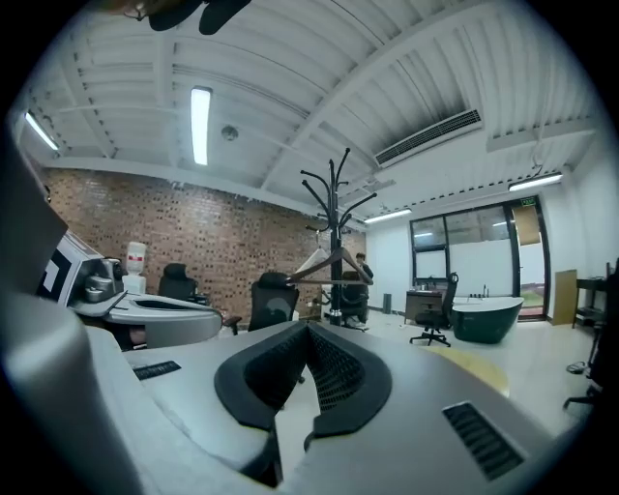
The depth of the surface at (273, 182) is 3.98 m.
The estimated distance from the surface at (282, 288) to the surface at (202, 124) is 2.66 m.
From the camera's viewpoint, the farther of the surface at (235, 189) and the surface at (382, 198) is the surface at (382, 198).
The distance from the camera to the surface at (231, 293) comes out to 3.23 m.
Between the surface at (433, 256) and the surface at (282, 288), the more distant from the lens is the surface at (433, 256).
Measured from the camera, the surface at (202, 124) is 1.51 m away.
